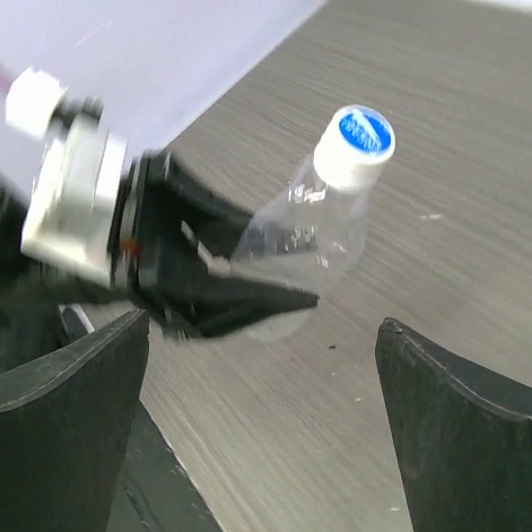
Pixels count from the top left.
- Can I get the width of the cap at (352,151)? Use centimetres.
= 2.8
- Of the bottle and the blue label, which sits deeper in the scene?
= bottle
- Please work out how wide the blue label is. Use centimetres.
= 2.3
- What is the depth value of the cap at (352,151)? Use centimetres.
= 18.0
